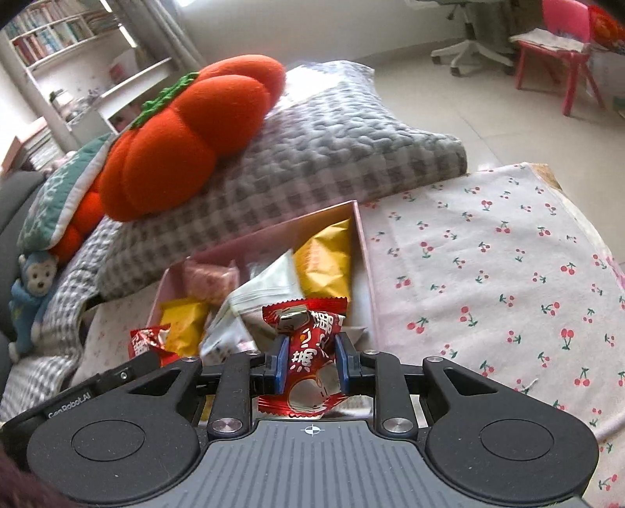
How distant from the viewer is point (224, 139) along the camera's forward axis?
0.331 metres

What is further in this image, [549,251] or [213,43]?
[213,43]

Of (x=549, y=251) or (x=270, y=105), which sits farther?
(x=270, y=105)

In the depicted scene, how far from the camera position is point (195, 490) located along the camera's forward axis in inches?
1.44

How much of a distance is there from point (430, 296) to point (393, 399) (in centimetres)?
18.7

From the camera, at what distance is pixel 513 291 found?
0.665 ft

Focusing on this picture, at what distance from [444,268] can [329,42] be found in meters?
2.052

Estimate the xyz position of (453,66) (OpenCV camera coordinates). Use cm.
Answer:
(75.4, -109.5, 115.4)

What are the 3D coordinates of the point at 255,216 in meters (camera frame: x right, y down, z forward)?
(-0.074, -0.068, 0.363)

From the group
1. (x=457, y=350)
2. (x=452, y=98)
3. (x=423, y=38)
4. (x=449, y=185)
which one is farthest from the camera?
(x=423, y=38)

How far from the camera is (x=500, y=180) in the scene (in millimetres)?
276

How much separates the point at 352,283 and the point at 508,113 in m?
1.145

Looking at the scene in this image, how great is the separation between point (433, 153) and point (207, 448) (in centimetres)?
34.8

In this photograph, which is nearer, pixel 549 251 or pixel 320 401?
pixel 320 401

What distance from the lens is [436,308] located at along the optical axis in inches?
8.93

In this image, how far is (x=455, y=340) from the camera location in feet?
0.669

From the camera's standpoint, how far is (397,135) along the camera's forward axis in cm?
31.1

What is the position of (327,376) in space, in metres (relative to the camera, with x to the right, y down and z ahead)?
(0.006, 0.048, 0.125)

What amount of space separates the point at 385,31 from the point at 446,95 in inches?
36.83

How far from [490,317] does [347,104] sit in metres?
0.344

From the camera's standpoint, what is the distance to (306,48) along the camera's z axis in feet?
5.253

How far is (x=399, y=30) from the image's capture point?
4.797 ft

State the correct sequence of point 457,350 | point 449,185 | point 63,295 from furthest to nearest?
point 63,295
point 449,185
point 457,350
